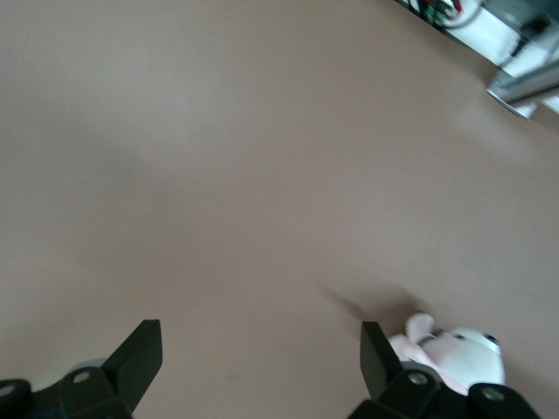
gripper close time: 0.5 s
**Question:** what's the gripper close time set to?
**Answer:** 0.5 s

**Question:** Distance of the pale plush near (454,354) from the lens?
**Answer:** 43.6 centimetres

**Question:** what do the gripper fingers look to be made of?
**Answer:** black plastic or dark-coated metal

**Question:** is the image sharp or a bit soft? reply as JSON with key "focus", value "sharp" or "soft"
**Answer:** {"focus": "soft"}

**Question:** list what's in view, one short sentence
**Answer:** A pink and white stuffed toy, two black gripper fingers, a plain beige-brown surface, and some metal hardware with wires in the top right corner.

